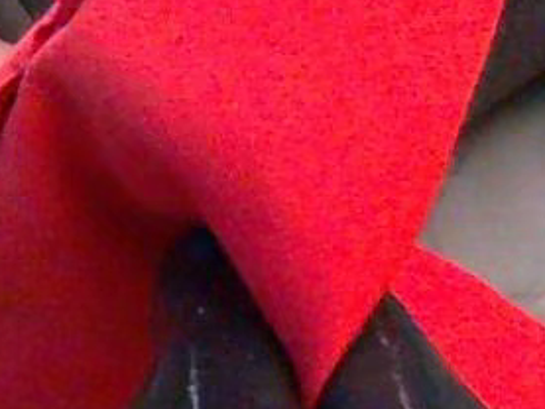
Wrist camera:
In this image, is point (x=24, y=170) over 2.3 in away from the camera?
Yep
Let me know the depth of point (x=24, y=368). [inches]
Somewhere near 4.1 in.
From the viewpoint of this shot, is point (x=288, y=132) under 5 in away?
Yep
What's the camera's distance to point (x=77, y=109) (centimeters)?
About 8.6 cm.
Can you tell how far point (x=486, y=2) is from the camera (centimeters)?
Somewhere near 7.7 cm.
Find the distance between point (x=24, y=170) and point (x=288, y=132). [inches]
I get 1.5 in.
